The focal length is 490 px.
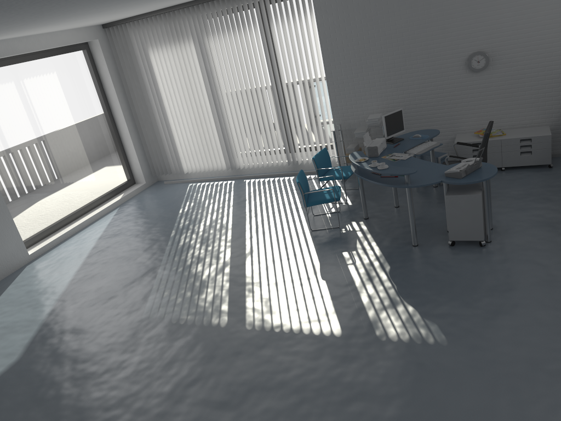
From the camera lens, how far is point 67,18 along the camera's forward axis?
622cm

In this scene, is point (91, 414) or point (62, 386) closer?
point (91, 414)

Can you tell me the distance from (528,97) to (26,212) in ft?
25.8

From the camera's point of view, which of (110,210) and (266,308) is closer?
(266,308)

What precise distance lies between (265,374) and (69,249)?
495 centimetres

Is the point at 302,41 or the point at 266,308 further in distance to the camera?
the point at 302,41

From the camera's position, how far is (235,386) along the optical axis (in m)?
3.99

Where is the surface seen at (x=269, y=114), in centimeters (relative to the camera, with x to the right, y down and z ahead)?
(-20, -169, 861)

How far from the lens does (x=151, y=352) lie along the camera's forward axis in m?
4.67

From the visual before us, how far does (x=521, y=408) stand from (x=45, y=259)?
6791 mm

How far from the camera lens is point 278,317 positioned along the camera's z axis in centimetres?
476

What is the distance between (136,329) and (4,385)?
1.30 meters

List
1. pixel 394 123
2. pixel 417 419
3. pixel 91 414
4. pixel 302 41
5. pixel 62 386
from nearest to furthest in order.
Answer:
1. pixel 417 419
2. pixel 91 414
3. pixel 62 386
4. pixel 394 123
5. pixel 302 41

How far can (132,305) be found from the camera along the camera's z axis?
5.60 m

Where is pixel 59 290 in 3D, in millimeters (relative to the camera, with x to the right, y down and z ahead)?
(-2900, 1053, 6374)

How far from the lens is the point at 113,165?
966 centimetres

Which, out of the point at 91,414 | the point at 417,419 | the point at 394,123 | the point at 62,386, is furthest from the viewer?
the point at 394,123

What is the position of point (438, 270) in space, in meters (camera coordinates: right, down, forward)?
(1.61, 0.61, 4.94)

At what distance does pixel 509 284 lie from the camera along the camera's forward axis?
4.48 m

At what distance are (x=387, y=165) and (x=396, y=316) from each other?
71.0 inches

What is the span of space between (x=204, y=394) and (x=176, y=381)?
0.36m

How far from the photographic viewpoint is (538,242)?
5023 mm

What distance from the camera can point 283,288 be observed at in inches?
206
